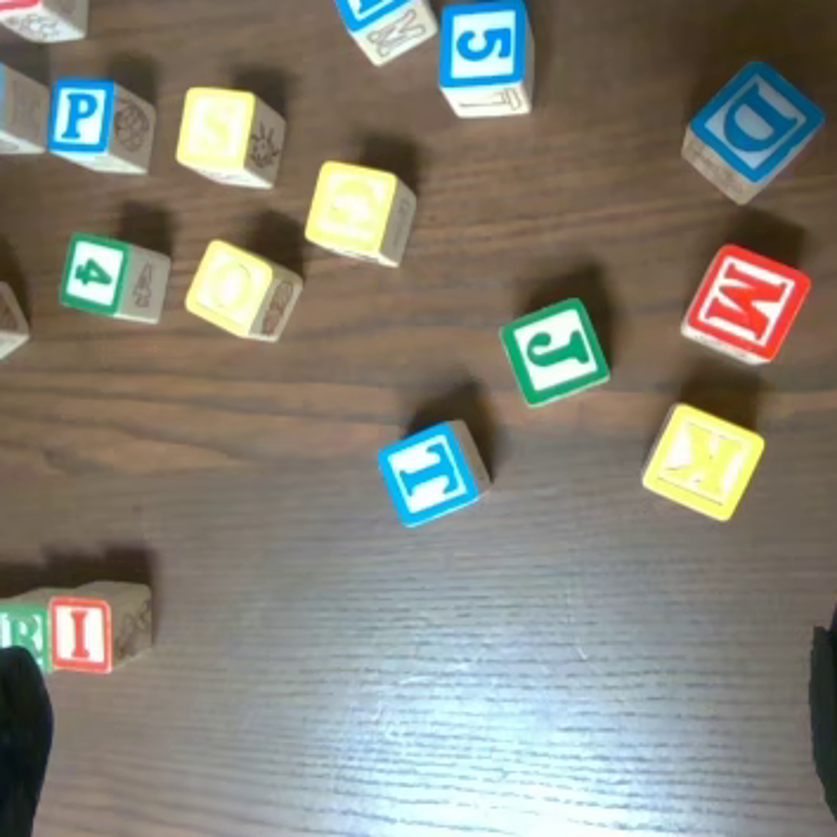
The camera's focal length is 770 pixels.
1. To line up with the yellowish block seen at (360, 221), does the gripper go right or left? Answer in JSON.
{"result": "left"}
2. Compared to the yellowish block seen at (360, 221), is the green-framed cube seen at (554, 353) down or up on screen? Answer in JSON.
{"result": "down"}
3. If the yellow-faced block seen at (708, 450) were moved to the right, would it end up farther from the gripper? Answer in JSON.
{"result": true}
4. In the image, does the yellow-faced block seen at (708, 450) appear up or down from the yellowish block seen at (360, 221)? Answer in JSON.
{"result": "down"}
5. Is rightward gripper motion going to take it away from the green-framed cube seen at (554, 353)? Answer in JSON.
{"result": false}
